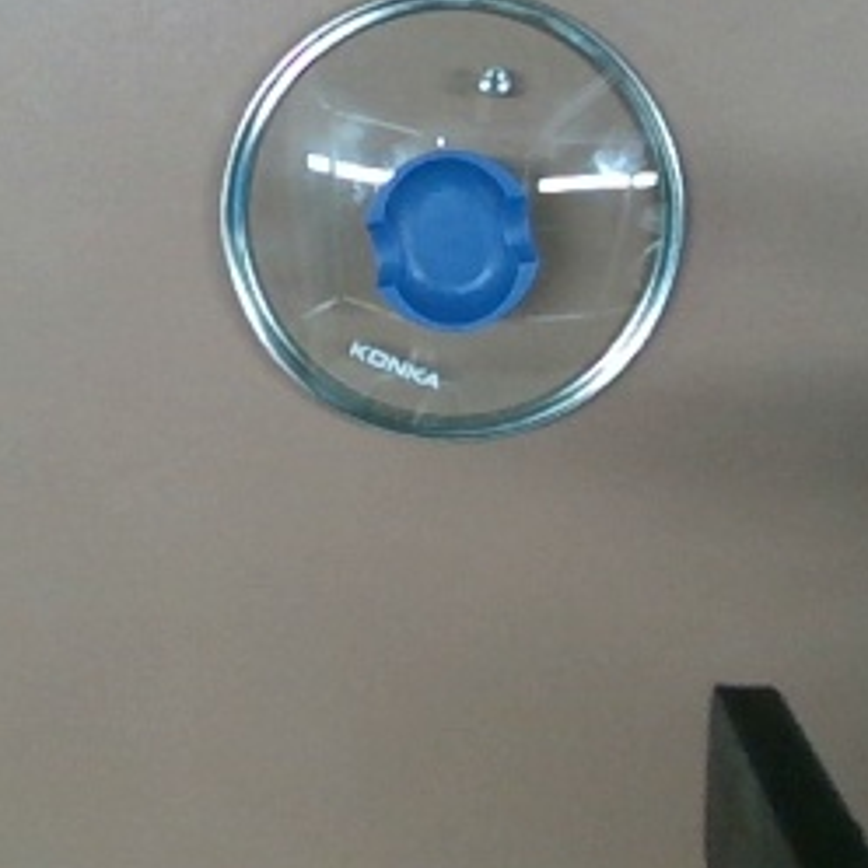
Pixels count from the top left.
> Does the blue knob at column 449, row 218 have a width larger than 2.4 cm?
yep
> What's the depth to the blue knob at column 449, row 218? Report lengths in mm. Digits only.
455
